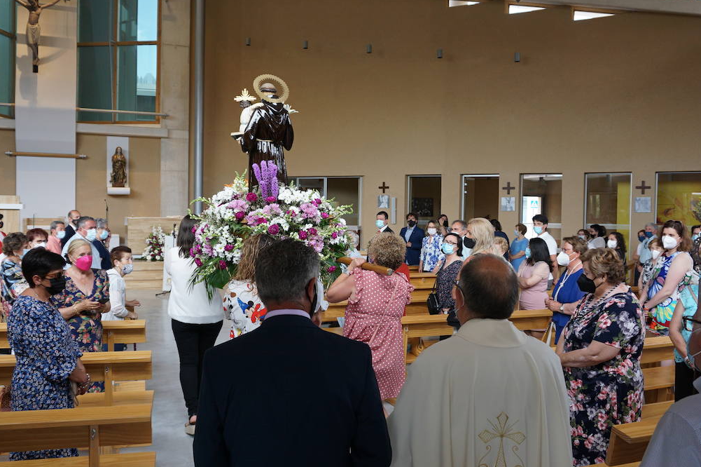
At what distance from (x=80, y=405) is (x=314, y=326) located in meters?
2.43

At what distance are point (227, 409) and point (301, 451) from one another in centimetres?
22

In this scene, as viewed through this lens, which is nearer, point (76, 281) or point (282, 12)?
point (76, 281)

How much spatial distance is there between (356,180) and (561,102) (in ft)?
15.9

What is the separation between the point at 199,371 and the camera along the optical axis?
461 cm

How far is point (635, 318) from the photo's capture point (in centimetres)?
327

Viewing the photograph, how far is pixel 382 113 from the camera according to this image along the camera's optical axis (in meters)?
16.0

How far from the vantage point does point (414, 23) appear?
1575 cm

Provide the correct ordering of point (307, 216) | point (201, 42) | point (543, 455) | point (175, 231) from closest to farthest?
point (543, 455) → point (307, 216) → point (175, 231) → point (201, 42)

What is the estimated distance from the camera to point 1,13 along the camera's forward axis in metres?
15.9

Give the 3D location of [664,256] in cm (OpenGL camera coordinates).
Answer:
(239, -18, -538)

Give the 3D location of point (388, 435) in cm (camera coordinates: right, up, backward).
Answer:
(10, -54, -189)

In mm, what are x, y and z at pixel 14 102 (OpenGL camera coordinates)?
(-7690, 3004, -15902)

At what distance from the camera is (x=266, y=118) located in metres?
6.78

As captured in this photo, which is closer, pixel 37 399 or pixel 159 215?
pixel 37 399

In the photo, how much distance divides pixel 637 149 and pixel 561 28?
2960 millimetres

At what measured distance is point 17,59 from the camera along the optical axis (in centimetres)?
1589

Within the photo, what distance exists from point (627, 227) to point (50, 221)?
12370 millimetres

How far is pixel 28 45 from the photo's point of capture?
51.6 ft

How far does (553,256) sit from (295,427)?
8.31m

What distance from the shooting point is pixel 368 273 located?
3887mm

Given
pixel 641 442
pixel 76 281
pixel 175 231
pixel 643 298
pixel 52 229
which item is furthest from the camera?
pixel 175 231

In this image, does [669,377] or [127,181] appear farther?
[127,181]
